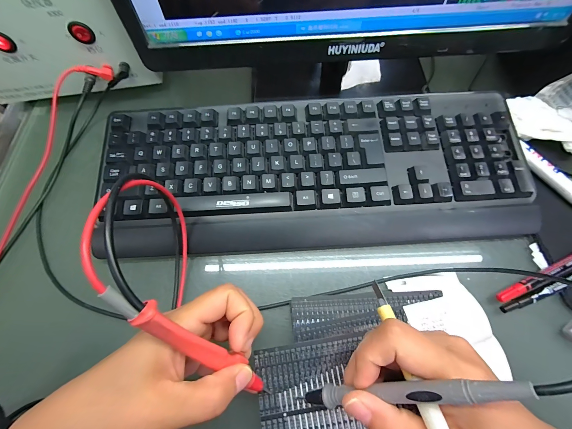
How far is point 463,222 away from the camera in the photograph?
0.247 meters

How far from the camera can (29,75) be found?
0.965ft

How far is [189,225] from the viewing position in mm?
243

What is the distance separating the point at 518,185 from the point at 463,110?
95 mm

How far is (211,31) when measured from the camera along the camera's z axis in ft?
0.791

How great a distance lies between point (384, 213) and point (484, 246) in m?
0.114

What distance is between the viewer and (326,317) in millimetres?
212

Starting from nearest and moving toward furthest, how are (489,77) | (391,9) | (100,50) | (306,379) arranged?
(306,379) → (391,9) → (100,50) → (489,77)

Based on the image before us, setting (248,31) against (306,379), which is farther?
(248,31)

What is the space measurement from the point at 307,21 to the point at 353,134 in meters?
0.114

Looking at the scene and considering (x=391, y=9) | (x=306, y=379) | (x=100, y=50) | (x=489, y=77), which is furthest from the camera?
(x=489, y=77)

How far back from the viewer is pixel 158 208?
9.43 inches

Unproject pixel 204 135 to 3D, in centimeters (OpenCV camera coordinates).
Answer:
(-8.6, -8.2, 26.0)

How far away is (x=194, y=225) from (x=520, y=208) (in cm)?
32.5

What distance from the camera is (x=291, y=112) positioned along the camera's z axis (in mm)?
265

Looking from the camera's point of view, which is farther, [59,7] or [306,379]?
[59,7]

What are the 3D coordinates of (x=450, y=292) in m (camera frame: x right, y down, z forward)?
(0.142, 0.067, 0.214)

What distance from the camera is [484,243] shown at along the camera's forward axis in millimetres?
256

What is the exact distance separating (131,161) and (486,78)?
46.7 centimetres

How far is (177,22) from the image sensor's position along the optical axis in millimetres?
234

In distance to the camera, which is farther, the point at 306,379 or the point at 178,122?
the point at 178,122

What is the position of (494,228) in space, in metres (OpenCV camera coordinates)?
(0.212, 0.014, 0.251)

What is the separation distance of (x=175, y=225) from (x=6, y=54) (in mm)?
275
